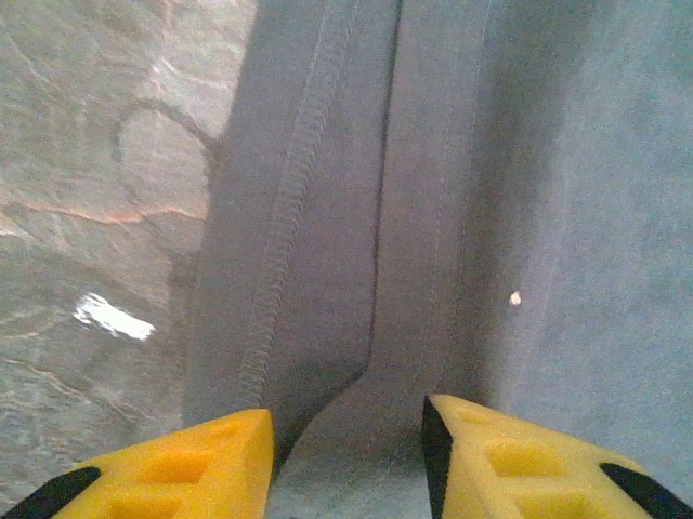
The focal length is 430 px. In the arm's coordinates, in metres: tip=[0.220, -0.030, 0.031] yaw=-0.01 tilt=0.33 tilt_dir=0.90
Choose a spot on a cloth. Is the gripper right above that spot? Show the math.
Cloth: at (434, 159)
Going straight down, the gripper lands at: (330, 373)
Error right in the picture ≈ 0.028 m
Error up in the picture ≈ 0.056 m
Picture right, in the arm's axes = (cos(yaw), sin(yaw)) = (cos(-0.01), sin(-0.01)) = (1.000, -0.010)
Picture up, in the arm's axes = (-sin(yaw), cos(yaw)) = (0.010, 1.000)
Move = error right * picture right + error up * picture up = 0.028 * (1.000, -0.010) + 0.056 * (0.010, 1.000) = (0.029, 0.056) m
Target = tip + move = (0.220, -0.030) + (0.029, 0.056) = (0.249, 0.026) m
Length of the move = sqrt(0.029^2 + 0.056^2) = 0.063 m
Lined up (within 0.02 m)? 0.063 >= 0.02, so no
